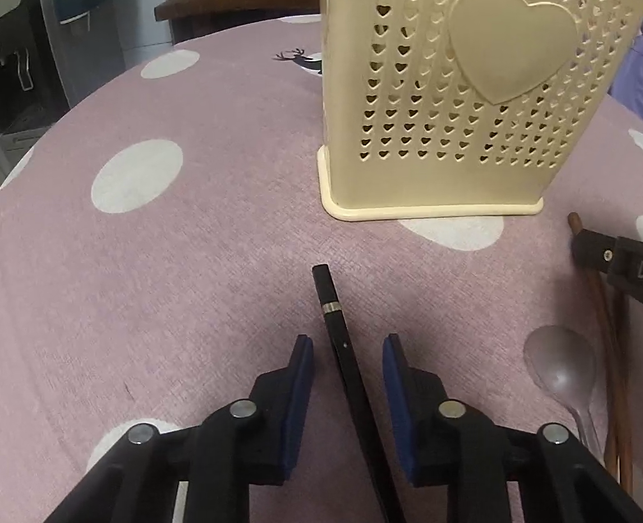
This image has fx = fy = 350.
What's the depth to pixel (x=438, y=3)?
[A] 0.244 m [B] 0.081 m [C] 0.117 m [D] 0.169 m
[B]
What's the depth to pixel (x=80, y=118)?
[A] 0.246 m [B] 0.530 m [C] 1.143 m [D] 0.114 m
[A]
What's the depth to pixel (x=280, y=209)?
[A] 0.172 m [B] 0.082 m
[A]
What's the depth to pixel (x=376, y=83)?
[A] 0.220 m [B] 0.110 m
[B]
